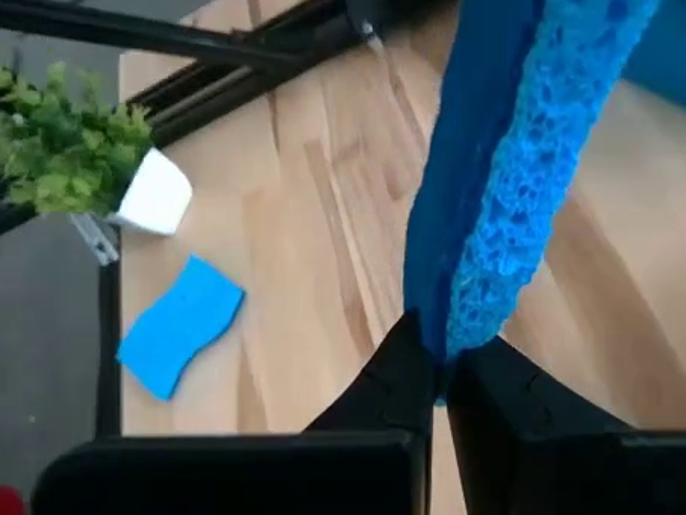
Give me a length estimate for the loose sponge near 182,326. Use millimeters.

107 millimeters.

